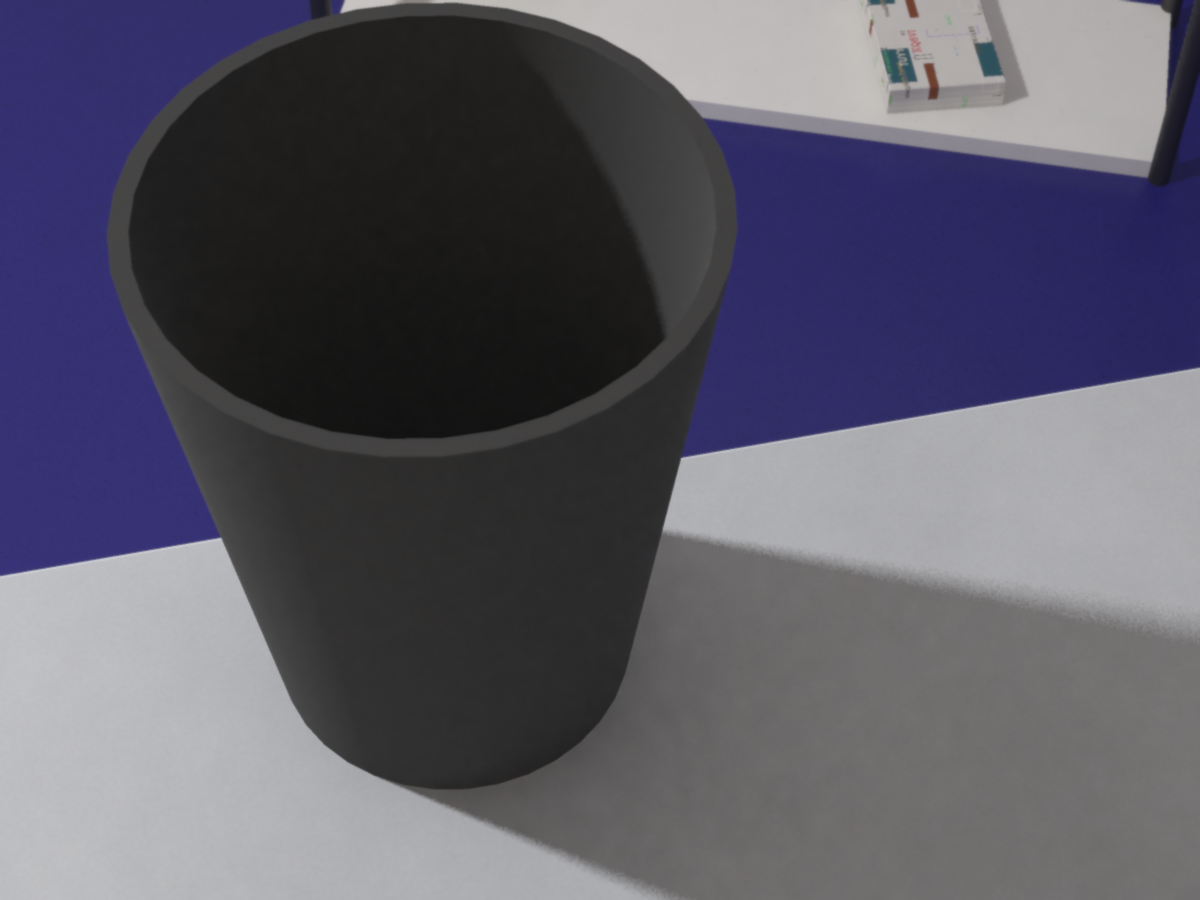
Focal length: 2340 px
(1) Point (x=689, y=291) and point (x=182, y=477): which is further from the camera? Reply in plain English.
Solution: Farther: point (x=182, y=477)
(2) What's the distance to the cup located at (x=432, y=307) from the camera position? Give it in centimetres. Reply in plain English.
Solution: Around 40.0 centimeters.
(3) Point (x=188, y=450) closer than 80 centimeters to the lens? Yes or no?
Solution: yes
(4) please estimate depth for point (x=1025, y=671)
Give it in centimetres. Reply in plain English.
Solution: 41.5 centimeters, roughly.
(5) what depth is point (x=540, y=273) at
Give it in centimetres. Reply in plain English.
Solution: About 39.0 centimeters.
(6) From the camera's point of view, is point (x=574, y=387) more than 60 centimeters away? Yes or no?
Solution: no
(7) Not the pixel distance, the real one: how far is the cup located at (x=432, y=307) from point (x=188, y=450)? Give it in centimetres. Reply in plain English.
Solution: I get 7.3 centimeters.
